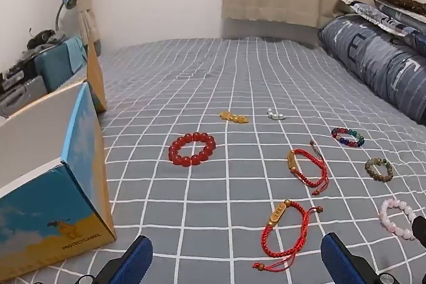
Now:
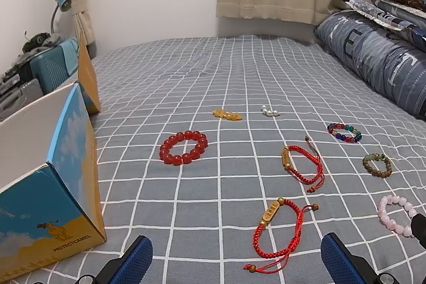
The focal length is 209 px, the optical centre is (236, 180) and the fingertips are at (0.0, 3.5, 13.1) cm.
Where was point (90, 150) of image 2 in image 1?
[99, 149]
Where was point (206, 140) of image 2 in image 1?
[214, 142]
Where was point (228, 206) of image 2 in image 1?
[236, 207]
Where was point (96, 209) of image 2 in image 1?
[106, 208]
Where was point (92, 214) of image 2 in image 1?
[103, 213]
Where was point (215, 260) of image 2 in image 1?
[225, 259]
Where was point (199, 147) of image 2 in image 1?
[207, 149]
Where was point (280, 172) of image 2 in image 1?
[286, 175]
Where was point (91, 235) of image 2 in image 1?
[101, 233]
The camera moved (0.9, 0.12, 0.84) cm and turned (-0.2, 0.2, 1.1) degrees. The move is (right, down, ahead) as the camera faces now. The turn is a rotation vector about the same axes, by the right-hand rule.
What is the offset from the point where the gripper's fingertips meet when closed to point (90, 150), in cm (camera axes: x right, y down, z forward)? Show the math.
Same point in image 1: (99, 149)
Lens distortion: too large to triangulate
Depth by eye: about 25.5 cm
Right of the camera: about -21.9 cm
Down from the camera: about -4.5 cm
Offset = (right, down, depth) - fingertips = (-21.9, -4.5, 25.5) - (0.0, 3.5, 13.1) = (-21.9, -8.0, 12.4) cm
Between the fingers? no
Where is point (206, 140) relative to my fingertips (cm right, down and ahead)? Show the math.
Same point in image 1: (214, 142)
Lens distortion: small
Without the rotation = (214, 142) rotated by (0.2, -0.2, -1.1) degrees = (213, 142)
Parallax in x = 213 - 206 = 7 px, too small to triangulate
Depth by eye: about 29.9 cm
Right of the camera = (x - centre x) * depth / focal length = (206 - 236) * 29.9 / 209 = -4.3 cm
Down from the camera = (y - centre y) * depth / focal length = (140 - 180) * 29.9 / 209 = -5.7 cm
Offset = (right, down, depth) - fingertips = (-4.3, -5.7, 29.9) - (0.0, 3.5, 13.1) = (-4.3, -9.2, 16.8) cm
Between the fingers? no
